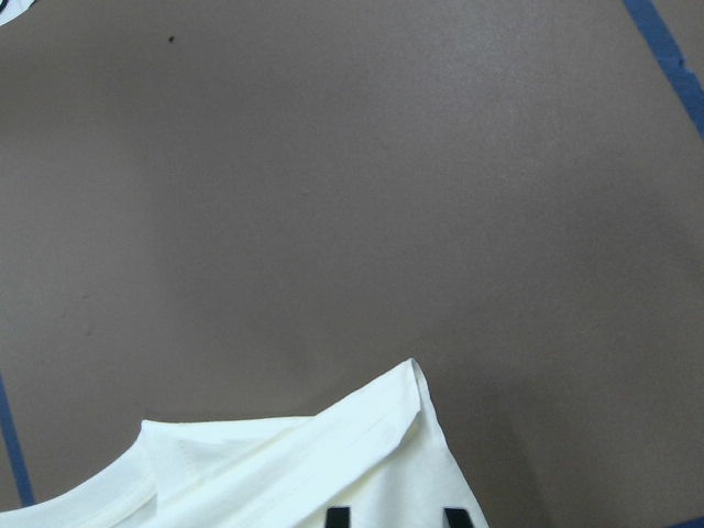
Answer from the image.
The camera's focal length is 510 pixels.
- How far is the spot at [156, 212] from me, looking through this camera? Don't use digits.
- twenty-nine centimetres
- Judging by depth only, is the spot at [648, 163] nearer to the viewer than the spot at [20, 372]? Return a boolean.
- true
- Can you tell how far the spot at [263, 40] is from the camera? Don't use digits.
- twenty-eight centimetres
